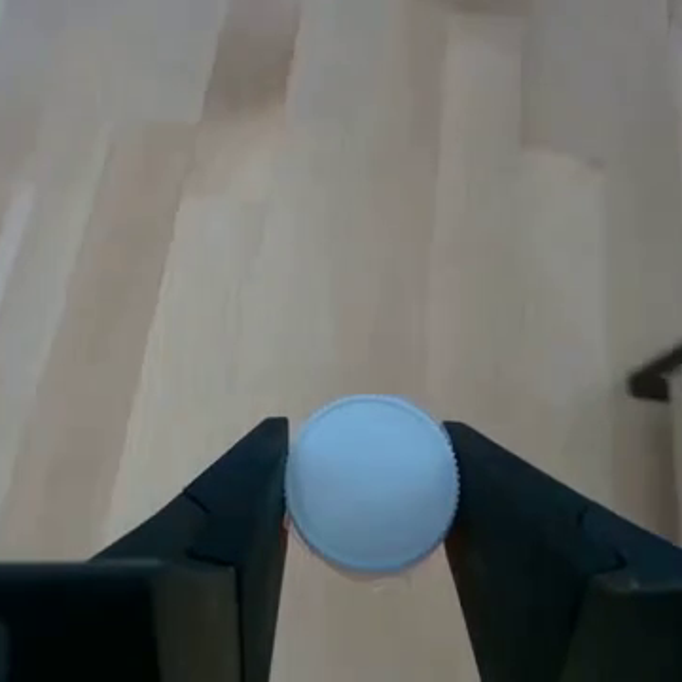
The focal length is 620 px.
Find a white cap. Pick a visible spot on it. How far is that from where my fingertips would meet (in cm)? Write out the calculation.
Where the fingertips would meet: at (371, 453), depth ≈ 11.0 cm
White cap: at (370, 480), depth ≈ 9.2 cm
Forward = object depth - fingertip depth = 9.2 - 11.0 = -1.8 cm
Right of the fingertips ≈ -0.2 cm
Down from the fingertips ≈ 0.1 cm
Total distance = √(forward² + right² + down²) = √((-1.8)² + (-0.2)² + 0.1²) = 1.8 cm
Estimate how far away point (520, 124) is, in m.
0.362
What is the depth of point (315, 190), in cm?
34.4
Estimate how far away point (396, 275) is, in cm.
32.8
